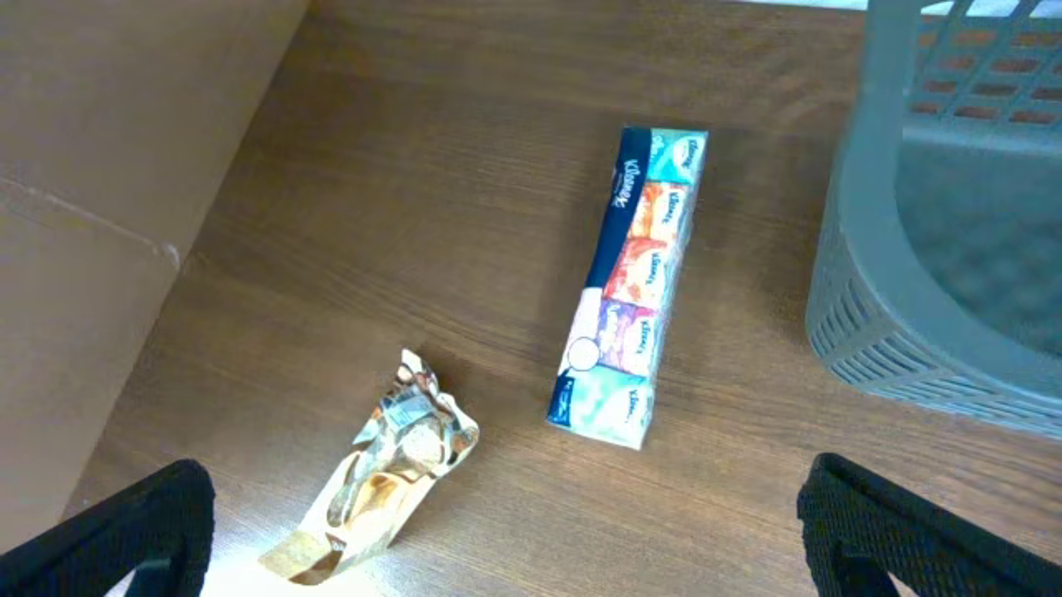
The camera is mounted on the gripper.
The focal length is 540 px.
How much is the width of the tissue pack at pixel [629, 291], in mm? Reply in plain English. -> My estimate is 67 mm.
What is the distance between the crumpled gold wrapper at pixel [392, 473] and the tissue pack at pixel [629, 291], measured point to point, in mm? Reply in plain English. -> Just about 248 mm.
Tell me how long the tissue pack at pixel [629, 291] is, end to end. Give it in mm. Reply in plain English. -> Roughly 266 mm.
